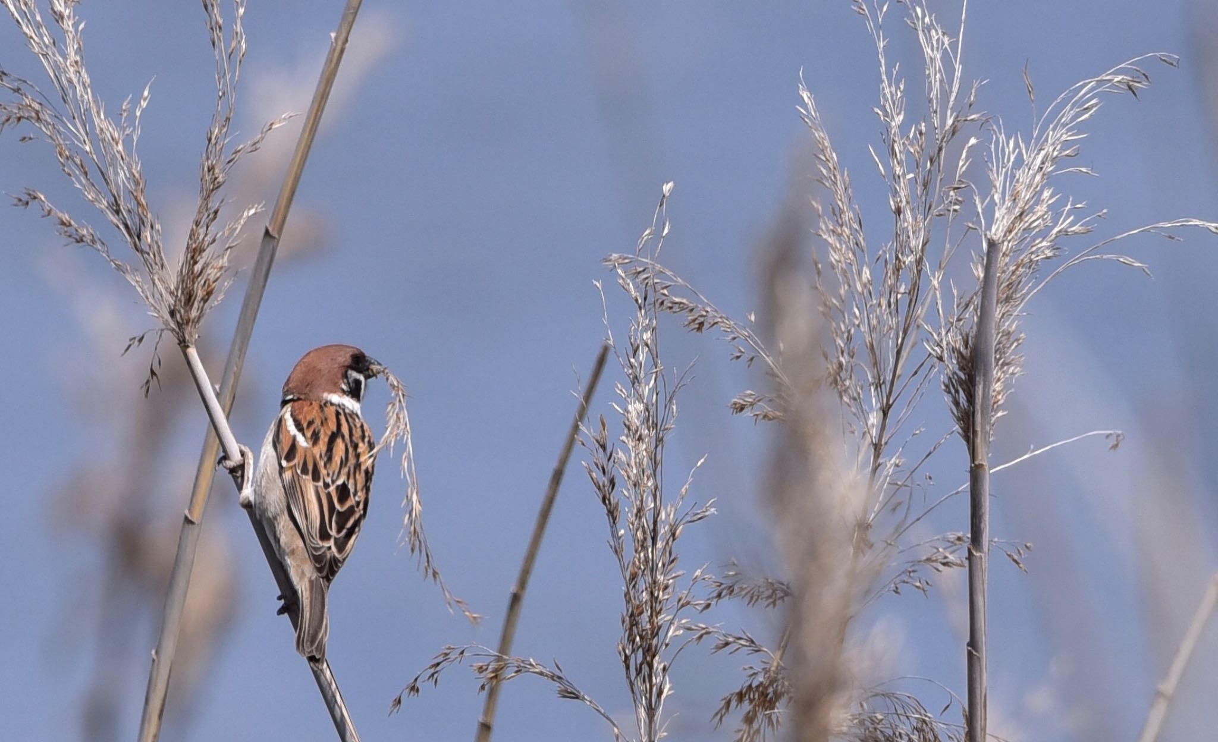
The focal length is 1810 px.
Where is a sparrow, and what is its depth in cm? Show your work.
Pixel: (314, 481)
Edges: (300, 652), (329, 345)
Apparent size = sqrt((329 - 300)**2 + (652 - 345)**2) = 308 px
True size ~ 12.5 cm
Depth = focal length * true size / apparent size = 1810 * 12.5 / 308 = 73.5 cm
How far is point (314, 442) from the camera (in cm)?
75.1
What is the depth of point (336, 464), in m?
0.748
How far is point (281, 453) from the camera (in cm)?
73.8
